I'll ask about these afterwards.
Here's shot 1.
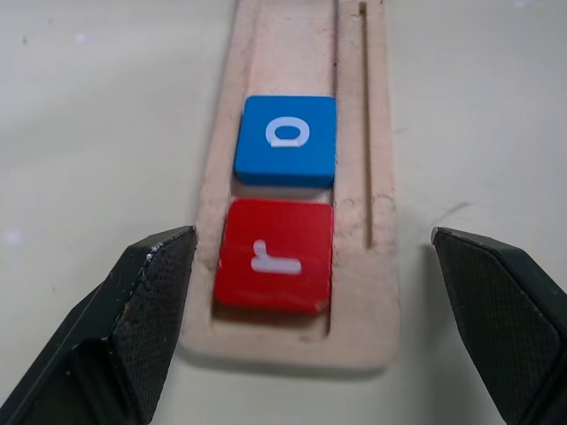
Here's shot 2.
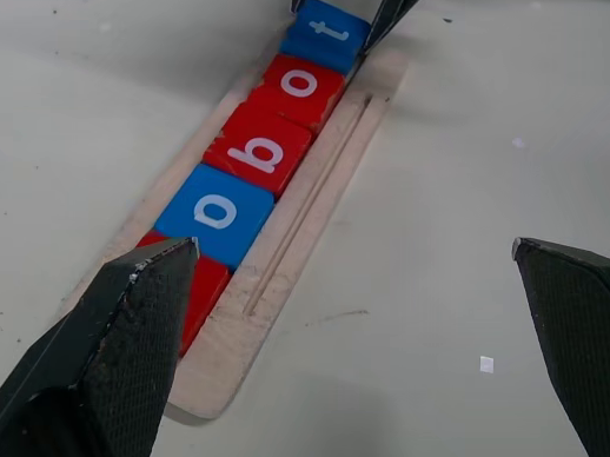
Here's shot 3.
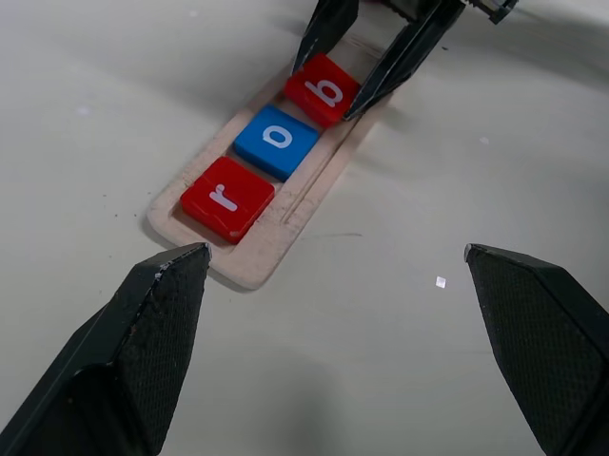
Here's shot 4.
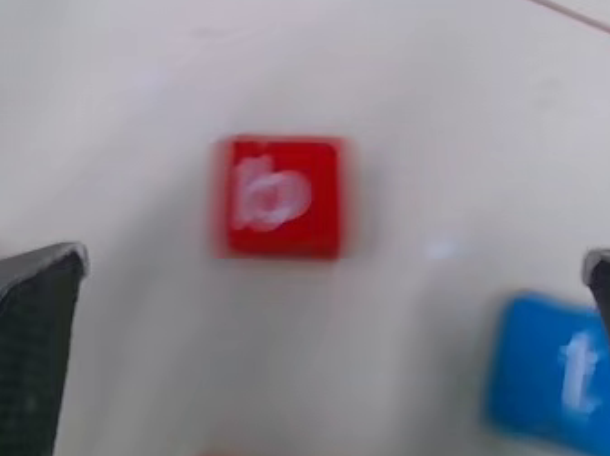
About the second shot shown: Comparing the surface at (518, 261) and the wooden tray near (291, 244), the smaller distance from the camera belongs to the surface at (518, 261).
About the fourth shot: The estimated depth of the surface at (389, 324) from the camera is 6.0 inches.
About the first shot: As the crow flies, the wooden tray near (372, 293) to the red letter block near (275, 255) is 1.1 inches.
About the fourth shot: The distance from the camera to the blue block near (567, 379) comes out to 5.5 inches.
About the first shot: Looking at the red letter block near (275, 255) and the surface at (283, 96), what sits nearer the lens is the red letter block near (275, 255).
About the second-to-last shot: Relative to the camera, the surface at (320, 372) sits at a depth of 5.5 inches.
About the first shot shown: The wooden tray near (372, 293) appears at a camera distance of 3.8 inches.
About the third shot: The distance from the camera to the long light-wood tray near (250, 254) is 6.2 inches.
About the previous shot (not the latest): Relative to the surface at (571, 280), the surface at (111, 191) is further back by 3.4 inches.
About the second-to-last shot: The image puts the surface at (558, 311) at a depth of 2.6 inches.
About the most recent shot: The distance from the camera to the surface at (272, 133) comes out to 7.0 inches.
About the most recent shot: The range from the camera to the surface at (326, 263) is 6.3 inches.
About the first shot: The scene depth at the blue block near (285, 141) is 4.4 inches.
